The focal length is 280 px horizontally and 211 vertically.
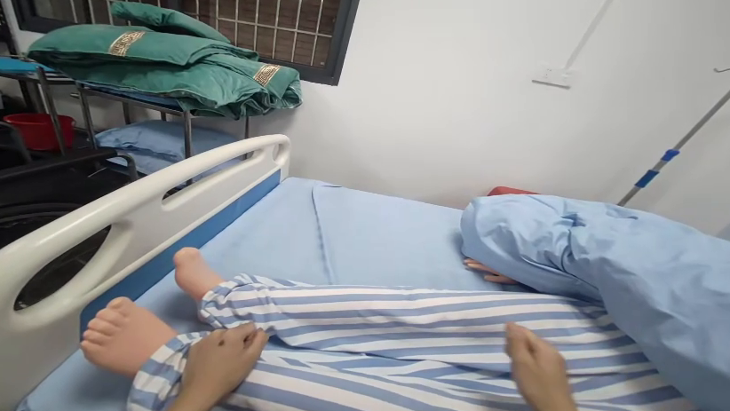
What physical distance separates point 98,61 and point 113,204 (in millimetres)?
1078

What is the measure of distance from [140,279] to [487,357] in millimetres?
630

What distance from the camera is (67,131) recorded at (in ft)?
4.324

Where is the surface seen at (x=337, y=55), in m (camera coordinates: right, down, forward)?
(-0.130, -0.942, 1.165)

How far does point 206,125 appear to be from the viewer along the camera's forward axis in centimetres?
132.1

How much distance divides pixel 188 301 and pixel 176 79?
0.933 metres

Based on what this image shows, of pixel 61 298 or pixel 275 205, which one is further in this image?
pixel 275 205

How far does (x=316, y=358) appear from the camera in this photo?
1.606ft

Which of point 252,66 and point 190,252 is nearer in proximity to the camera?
point 190,252

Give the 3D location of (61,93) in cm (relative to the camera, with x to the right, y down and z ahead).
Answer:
(-179.1, -86.7, 141.4)

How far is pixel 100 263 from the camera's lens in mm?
413

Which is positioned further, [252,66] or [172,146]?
[172,146]

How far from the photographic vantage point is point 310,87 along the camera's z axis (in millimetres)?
1353

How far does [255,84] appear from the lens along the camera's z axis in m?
0.972

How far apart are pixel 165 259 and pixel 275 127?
1149 millimetres

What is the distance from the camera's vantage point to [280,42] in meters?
1.845

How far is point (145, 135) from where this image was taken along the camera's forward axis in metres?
1.254

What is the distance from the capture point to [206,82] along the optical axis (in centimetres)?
82.7

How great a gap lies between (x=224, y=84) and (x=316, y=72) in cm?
55.7

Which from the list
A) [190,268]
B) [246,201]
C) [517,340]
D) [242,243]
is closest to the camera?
[517,340]

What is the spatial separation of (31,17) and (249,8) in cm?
132.7

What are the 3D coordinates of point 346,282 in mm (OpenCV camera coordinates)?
(-45, 219, 662)

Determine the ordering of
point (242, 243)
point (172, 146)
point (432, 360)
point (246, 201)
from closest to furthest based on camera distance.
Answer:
point (432, 360), point (242, 243), point (246, 201), point (172, 146)
